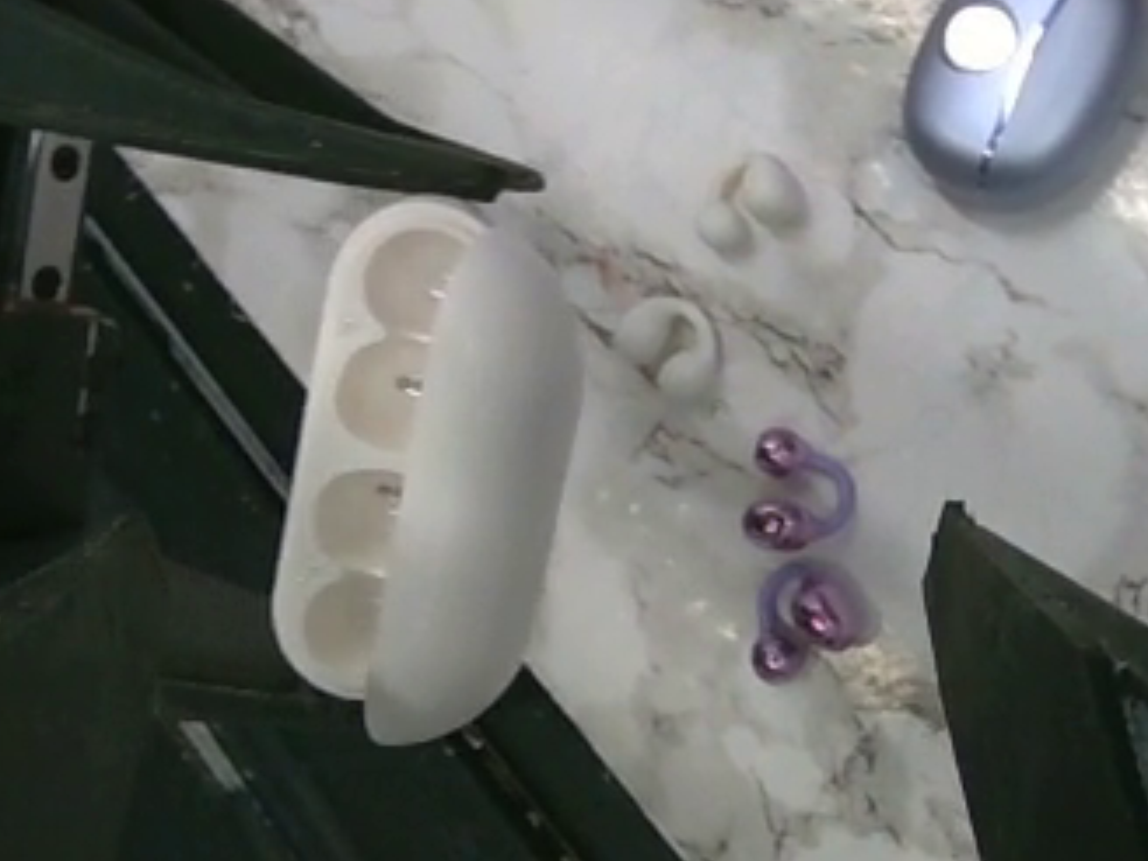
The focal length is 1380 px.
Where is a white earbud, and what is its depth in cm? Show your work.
Position in the image: (663, 337)
Endpoints: (634, 309), (714, 377)
Size in pixels = √((714 - 634)² + (377 - 309)²) = 105 px
True size ≈ 2.8 cm
Distance = focal length · true size / size in pixels = 1380 · 2.8 / 105 = 36.8 cm
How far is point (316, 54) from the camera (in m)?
0.424
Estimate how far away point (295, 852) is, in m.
0.395
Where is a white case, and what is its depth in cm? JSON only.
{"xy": [442, 383], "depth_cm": 16.5}
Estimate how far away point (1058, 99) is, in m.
0.296
